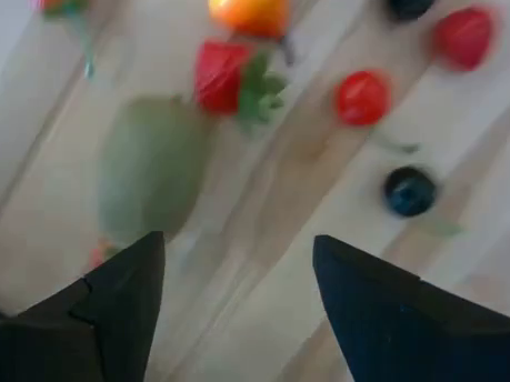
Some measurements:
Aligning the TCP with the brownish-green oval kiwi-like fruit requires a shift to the left.
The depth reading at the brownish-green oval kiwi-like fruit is 152 mm.
